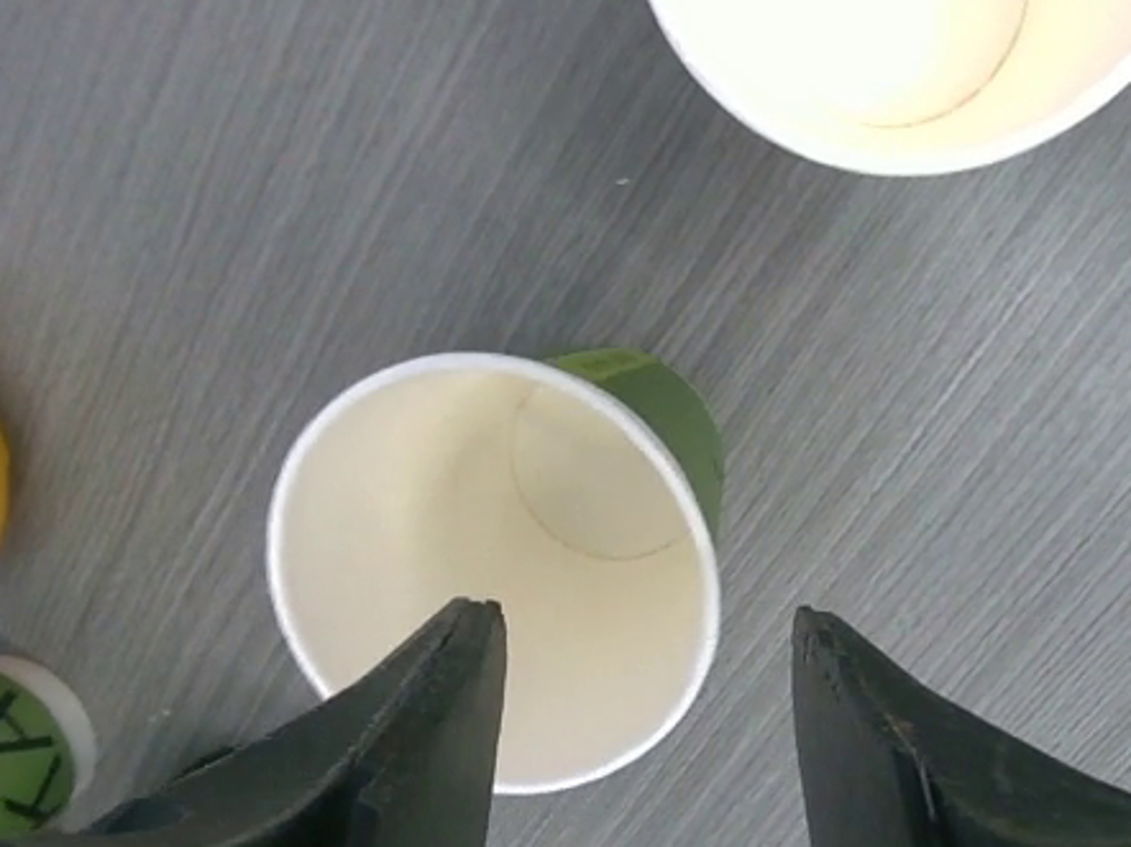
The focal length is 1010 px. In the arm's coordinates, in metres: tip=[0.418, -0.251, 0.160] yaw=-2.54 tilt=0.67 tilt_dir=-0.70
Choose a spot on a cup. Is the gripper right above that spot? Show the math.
Cup: at (889, 24)
Where the gripper would land: (750, 446)
Offset right in the picture ~ 0.033 m
Offset up in the picture ~ 0.107 m
Picture right, in the arm's axes = (cos(yaw), sin(yaw)) = (cos(-2.54), sin(-2.54)) = (-0.824, -0.566)
Picture up, in the arm's axes = (-sin(yaw), cos(yaw)) = (0.566, -0.824)
Move = offset right * picture right + offset up * picture up = 0.033 * (-0.824, -0.566) + 0.107 * (0.566, -0.824) = (0.033, -0.107) m
Target = tip + move = (0.418, -0.251) + (0.033, -0.107) = (0.451, -0.358) m
Length of the move = sqrt(0.033**2 + (-0.107)**2) = 0.112 m
Lined up (within 0.02 m)? 0.112 >= 0.02, so no
